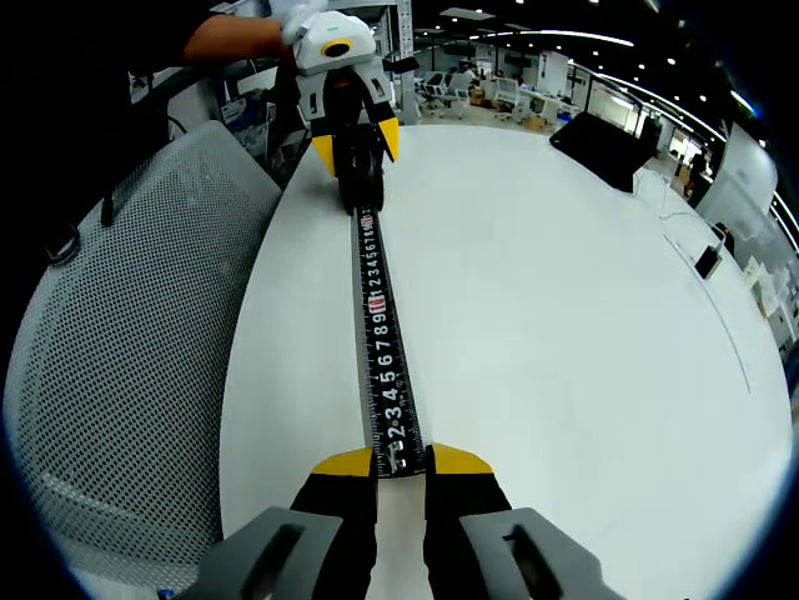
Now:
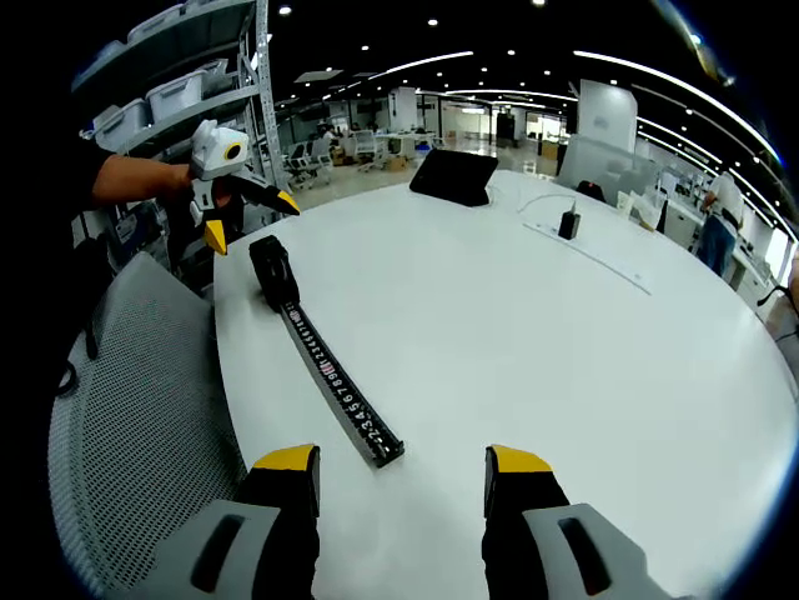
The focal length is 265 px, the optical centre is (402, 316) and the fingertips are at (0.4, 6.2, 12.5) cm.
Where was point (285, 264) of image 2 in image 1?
[374, 157]
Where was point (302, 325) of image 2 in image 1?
[371, 236]
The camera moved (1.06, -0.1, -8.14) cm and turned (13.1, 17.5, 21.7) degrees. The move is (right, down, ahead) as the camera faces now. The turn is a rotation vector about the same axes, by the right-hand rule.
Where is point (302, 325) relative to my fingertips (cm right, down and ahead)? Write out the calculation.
Match in image 1: (371, 236)
Lens distortion: too large to triangulate
Estimated depth ≈ 27.8 cm
Right of the camera ≈ -11.0 cm
Down from the camera ≈ 1.0 cm
Offset = (right, down, depth) - fingertips = (-11.0, 1.0, 27.8) - (0.4, 6.2, 12.5) = (-11.4, -5.2, 15.3) cm
Would closing now pinch that exact spot? no
